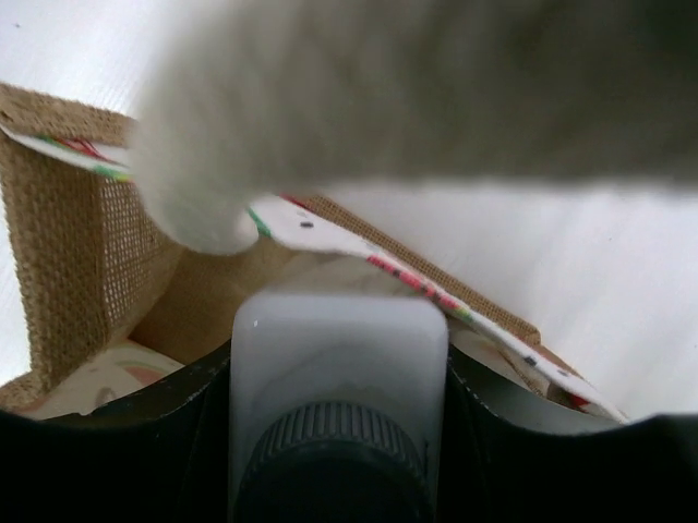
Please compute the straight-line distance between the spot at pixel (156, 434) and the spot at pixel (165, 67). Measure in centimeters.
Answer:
The 3D distance between the spot at pixel (156, 434) and the spot at pixel (165, 67) comes to 21.7 centimeters.
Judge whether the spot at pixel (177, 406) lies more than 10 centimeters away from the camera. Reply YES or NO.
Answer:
NO.
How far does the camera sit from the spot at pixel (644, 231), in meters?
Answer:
In camera coordinates, the spot at pixel (644, 231) has a depth of 0.243 meters.
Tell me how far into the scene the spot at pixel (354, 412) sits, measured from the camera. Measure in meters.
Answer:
Along the camera's viewing axis, the spot at pixel (354, 412) is 0.088 meters out.
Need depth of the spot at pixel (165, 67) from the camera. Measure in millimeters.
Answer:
The estimated depth of the spot at pixel (165, 67) from the camera is 222 millimeters.
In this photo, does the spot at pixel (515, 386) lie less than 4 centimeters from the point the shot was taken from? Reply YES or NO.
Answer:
NO.
